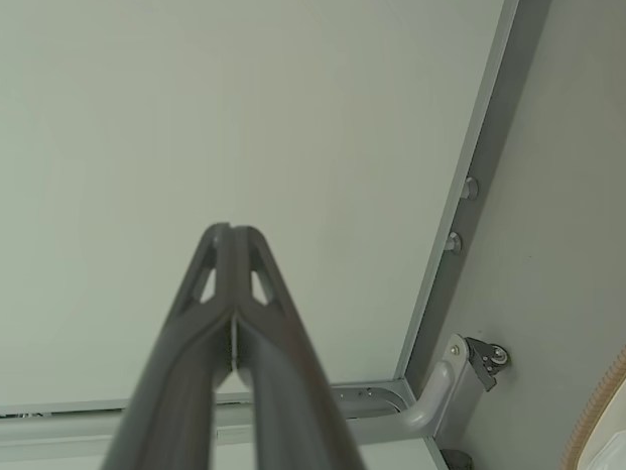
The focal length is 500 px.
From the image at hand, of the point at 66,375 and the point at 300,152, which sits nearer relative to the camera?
the point at 300,152

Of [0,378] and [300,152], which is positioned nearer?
[300,152]

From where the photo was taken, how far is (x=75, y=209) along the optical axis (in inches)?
25.64

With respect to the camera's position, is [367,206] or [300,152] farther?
[367,206]

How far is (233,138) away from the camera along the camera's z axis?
0.661m

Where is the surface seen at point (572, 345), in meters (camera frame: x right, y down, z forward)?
(0.318, 0.136, 0.696)

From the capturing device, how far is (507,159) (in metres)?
0.793

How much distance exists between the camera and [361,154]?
72.5 centimetres

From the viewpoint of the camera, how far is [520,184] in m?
0.771

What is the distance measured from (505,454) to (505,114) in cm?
51.5

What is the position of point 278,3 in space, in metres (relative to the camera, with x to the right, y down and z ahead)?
(-0.039, -0.278, 0.580)

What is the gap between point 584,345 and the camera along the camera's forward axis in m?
0.678

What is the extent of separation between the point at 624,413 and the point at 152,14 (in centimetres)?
60.4

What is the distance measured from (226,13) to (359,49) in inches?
6.96

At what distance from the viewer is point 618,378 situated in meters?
0.446

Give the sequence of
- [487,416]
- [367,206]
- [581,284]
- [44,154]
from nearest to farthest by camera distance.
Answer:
[44,154]
[581,284]
[367,206]
[487,416]

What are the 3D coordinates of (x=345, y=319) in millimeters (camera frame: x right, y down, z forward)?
(52, 146, 900)

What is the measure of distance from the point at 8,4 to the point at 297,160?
41.8 centimetres

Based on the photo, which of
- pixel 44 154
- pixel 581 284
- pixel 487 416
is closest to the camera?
pixel 44 154

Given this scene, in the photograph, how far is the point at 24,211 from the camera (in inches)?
24.76

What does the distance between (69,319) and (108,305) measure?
0.227ft

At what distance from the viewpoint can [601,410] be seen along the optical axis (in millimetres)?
466

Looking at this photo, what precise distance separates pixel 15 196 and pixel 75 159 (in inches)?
3.96
